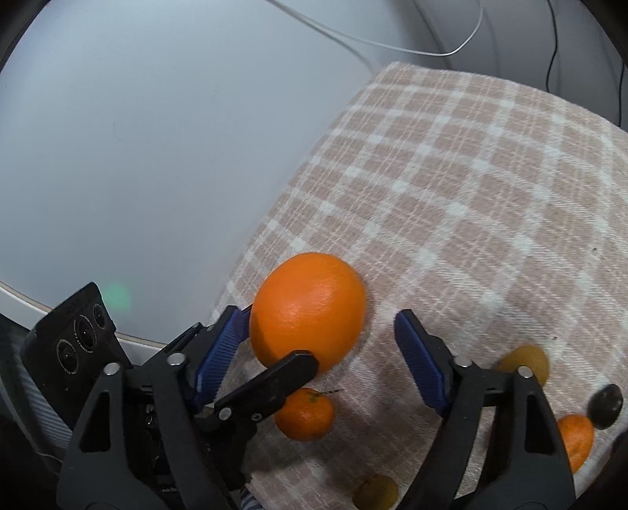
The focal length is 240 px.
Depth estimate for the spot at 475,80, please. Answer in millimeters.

around 148 millimeters

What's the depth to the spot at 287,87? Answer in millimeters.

around 199 millimeters

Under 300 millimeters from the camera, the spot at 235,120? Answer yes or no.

yes

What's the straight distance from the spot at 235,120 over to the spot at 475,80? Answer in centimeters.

around 22.9 centimeters

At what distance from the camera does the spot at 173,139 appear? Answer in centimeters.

around 16.3 centimeters

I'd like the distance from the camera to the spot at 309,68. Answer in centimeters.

around 20.0 centimeters

